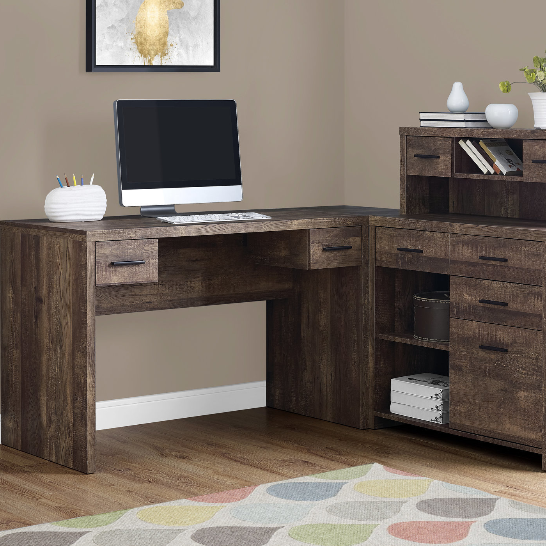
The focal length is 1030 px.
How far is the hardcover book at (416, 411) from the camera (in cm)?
407.4
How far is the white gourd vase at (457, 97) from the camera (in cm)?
405.5
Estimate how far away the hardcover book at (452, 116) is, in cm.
402.0
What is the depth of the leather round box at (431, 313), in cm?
403.9
